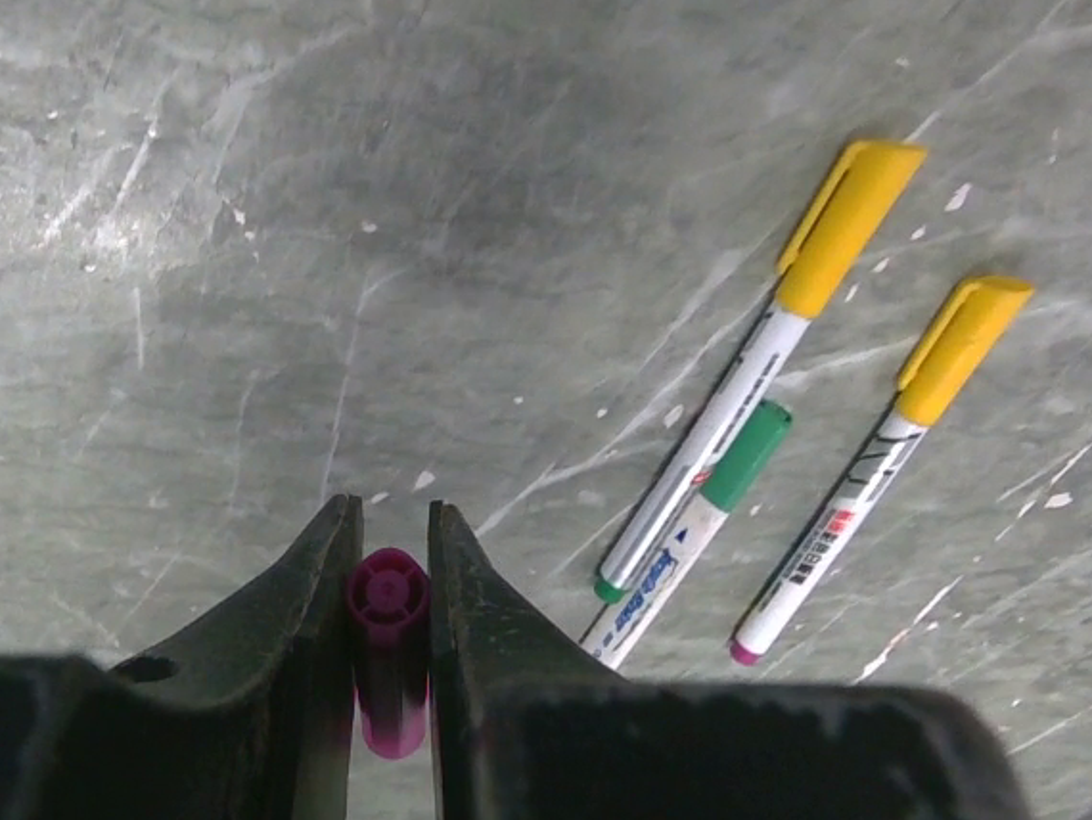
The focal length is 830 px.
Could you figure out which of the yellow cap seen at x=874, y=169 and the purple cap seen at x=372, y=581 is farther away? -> the yellow cap
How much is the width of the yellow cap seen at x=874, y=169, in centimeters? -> 1.4 cm
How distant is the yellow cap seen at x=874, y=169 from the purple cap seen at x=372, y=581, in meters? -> 0.144 m
